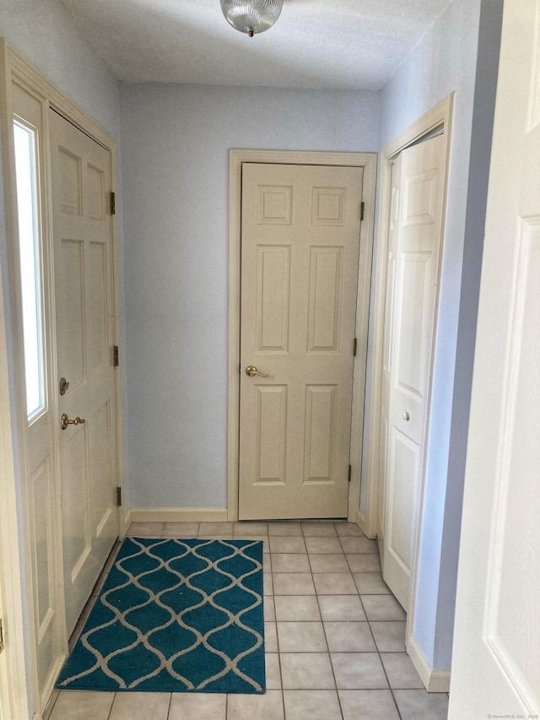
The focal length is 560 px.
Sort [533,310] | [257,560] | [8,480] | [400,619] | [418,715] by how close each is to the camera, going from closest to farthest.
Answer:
[533,310], [8,480], [418,715], [400,619], [257,560]

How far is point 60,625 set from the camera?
7.07 ft

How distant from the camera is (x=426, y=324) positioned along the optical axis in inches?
89.2

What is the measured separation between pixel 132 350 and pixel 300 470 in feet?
4.03

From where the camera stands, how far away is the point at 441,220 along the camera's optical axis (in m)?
2.05

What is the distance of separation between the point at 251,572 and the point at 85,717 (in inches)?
42.8

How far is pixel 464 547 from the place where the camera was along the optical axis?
2.98 ft

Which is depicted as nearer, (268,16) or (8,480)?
(8,480)

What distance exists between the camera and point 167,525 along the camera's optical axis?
3.38m

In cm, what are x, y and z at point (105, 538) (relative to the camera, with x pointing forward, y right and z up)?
(287, -84, -91)

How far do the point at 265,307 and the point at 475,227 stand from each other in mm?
1552

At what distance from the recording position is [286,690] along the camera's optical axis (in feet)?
6.88

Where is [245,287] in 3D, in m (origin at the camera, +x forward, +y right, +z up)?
(3.21, -0.14, 0.41)

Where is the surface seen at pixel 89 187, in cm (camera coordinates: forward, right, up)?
(253, -81, 77)

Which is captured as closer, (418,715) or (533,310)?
(533,310)

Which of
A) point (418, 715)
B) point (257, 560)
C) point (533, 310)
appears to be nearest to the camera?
point (533, 310)

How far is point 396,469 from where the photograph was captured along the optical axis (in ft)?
8.71

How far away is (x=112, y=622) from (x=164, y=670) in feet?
1.29

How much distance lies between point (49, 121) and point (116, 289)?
1.14 metres

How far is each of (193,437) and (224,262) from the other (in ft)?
3.42

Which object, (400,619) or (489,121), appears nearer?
(489,121)

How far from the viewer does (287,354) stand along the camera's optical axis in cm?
329

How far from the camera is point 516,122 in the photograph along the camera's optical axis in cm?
74
